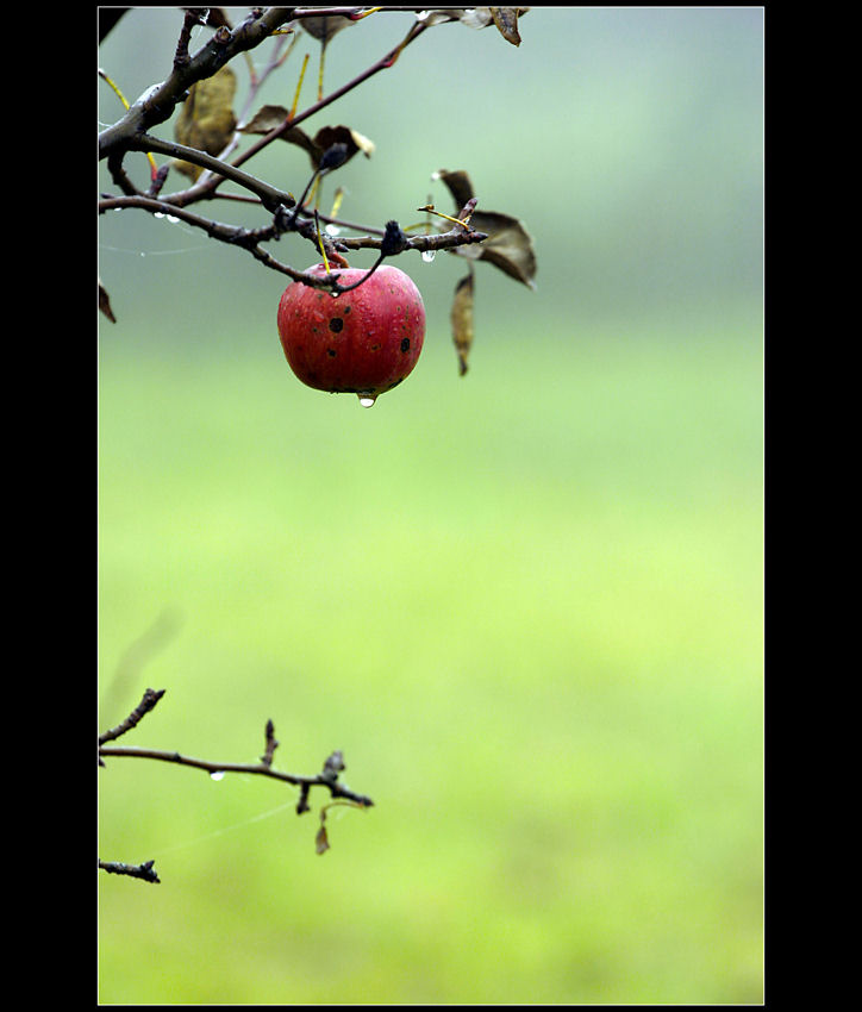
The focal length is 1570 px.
the red apple located at [353, 331] real width - 7 centimetres
camera depth of the wet branch located at [220, 767] - 77 centimetres
range to the bare branch located at [242, 767] - 79 centimetres
the red apple located at [353, 331] depth value - 73 centimetres
